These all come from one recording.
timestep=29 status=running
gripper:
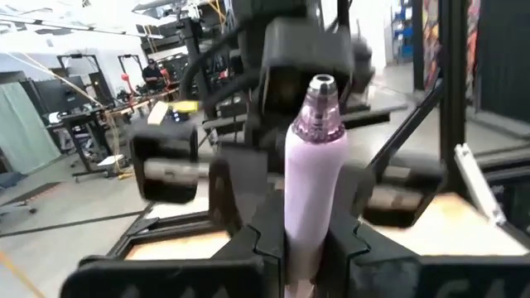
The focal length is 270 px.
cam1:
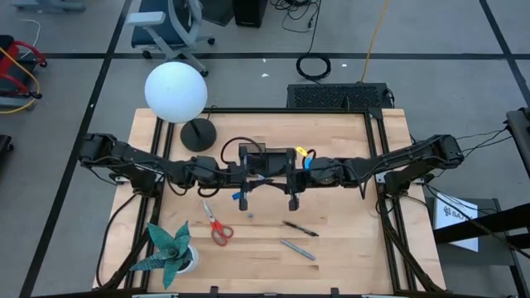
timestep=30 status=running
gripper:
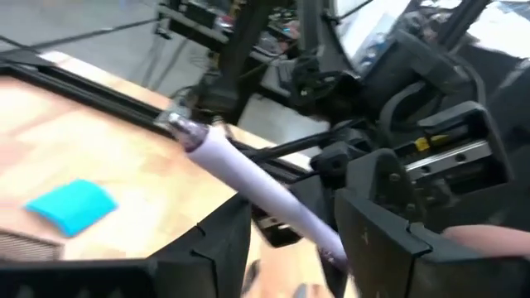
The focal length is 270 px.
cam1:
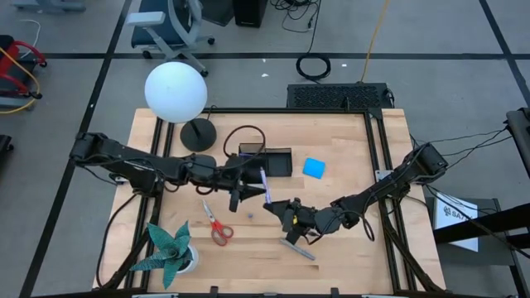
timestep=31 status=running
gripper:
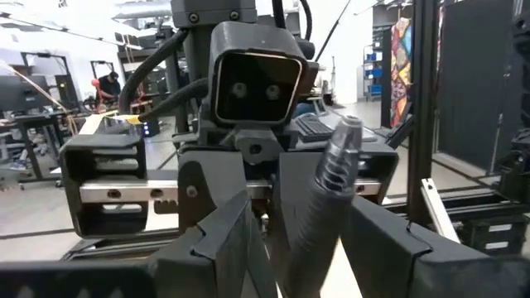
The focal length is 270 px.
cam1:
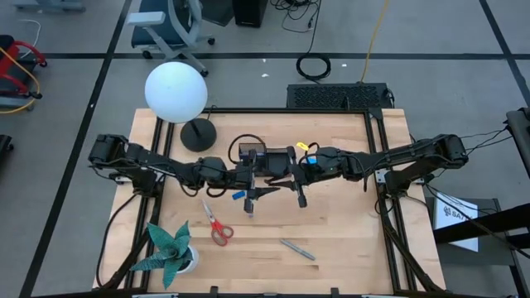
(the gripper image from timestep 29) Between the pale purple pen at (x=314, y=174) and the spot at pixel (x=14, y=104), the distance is 6.01 meters.
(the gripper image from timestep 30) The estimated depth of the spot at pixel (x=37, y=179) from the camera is 0.36 meters.
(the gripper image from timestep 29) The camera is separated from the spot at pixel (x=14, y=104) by 4.35 meters.
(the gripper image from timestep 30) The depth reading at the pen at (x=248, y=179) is 0.09 meters.
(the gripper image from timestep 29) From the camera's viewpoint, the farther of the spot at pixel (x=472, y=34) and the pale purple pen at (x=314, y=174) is the spot at pixel (x=472, y=34).
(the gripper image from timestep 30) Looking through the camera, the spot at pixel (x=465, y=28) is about 0.46 meters away.
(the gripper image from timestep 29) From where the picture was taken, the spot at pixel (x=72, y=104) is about 3.82 meters away.
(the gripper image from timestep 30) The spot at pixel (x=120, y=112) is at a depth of 0.53 meters.
